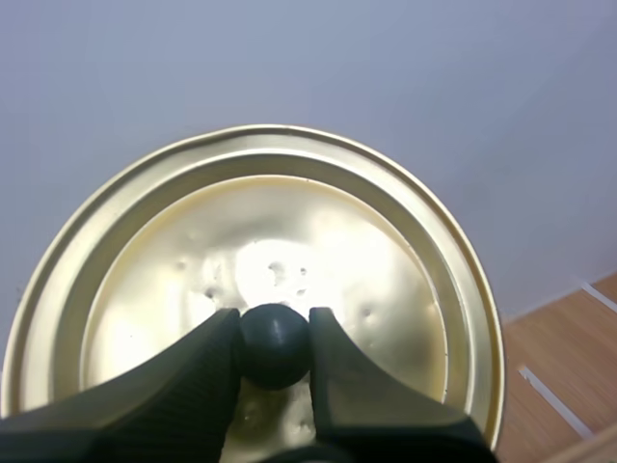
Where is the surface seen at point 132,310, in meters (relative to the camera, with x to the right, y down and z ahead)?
(-0.068, 0.030, 0.138)

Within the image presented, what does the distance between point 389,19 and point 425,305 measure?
0.164 metres

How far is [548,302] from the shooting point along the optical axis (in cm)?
50.1

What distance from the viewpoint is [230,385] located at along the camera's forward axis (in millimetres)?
111

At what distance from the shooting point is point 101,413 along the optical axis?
0.200 feet

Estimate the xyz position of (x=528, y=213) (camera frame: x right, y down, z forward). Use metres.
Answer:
(0.214, -0.017, 0.373)

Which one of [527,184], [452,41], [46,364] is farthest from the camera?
[527,184]

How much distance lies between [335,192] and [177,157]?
64 mm

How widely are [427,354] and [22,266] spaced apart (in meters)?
0.229

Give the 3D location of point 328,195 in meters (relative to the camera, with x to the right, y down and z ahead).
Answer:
(0.005, -0.014, 0.154)

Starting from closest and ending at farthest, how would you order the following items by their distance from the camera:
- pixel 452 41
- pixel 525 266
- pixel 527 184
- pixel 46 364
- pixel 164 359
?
pixel 164 359, pixel 46 364, pixel 452 41, pixel 527 184, pixel 525 266

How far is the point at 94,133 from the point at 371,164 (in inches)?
5.69

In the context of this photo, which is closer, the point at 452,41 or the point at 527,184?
the point at 452,41

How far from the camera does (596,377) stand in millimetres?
414

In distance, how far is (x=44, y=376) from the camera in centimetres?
12.4

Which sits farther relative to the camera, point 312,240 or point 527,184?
point 527,184

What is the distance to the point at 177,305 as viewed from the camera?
0.139 m

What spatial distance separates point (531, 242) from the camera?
40.4 centimetres

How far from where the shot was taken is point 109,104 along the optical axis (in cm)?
18.8

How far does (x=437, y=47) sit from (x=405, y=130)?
55 millimetres

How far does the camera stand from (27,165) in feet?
0.621

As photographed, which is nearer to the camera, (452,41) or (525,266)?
(452,41)

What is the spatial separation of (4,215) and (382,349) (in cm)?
20.7
